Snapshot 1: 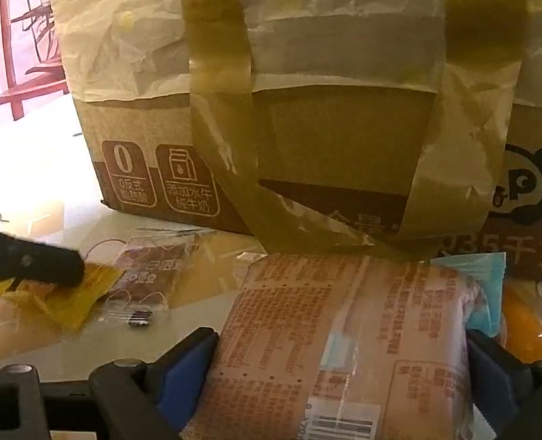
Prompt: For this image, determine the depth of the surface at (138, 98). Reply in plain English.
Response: It's roughly 24.6 centimeters from the lens.

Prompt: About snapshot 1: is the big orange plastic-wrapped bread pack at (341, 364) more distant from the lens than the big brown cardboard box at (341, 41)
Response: no

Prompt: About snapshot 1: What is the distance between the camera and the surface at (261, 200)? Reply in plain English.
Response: 21.0 centimeters.

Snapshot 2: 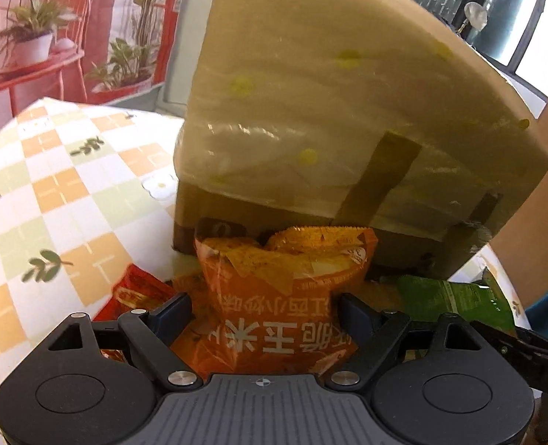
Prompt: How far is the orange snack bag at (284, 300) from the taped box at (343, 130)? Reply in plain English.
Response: ~9.4 centimeters

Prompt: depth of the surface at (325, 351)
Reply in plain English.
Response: Maybe 13.3 centimeters.

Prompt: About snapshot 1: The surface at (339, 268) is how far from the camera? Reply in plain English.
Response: It's about 15.0 centimeters away.

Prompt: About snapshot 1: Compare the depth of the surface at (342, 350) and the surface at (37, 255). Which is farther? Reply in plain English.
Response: Probably the surface at (37, 255).

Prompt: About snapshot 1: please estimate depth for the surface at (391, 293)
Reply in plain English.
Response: The surface at (391, 293) sits about 13.5 centimeters away.

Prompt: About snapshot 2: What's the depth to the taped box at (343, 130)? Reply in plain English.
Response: About 14.0 centimeters from the camera.

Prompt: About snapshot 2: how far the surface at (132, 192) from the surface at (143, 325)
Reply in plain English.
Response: Roughly 19.8 centimeters in a straight line.

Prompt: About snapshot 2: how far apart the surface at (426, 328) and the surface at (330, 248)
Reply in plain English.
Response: Looks like 7.9 centimeters.

